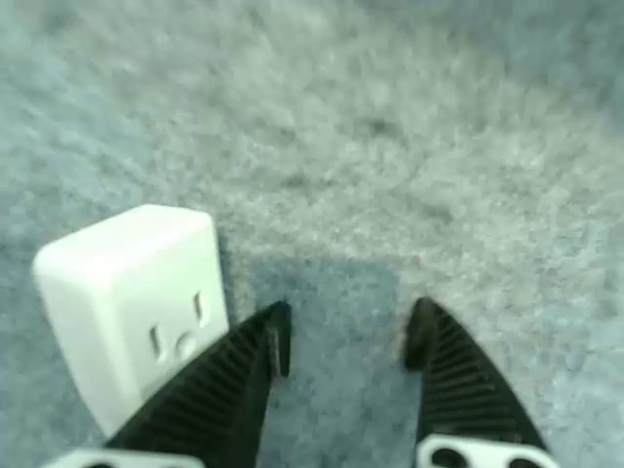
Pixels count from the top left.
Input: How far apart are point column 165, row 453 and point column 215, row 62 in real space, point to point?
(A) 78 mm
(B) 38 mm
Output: (A)
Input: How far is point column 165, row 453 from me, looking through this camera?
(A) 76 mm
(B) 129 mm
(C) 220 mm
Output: (A)
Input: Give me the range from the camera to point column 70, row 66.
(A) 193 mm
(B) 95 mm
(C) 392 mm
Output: (B)
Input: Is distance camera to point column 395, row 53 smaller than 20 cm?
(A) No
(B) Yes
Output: (B)
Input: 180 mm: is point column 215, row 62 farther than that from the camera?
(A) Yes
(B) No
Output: (B)
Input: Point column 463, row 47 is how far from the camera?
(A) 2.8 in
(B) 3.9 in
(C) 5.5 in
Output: (B)
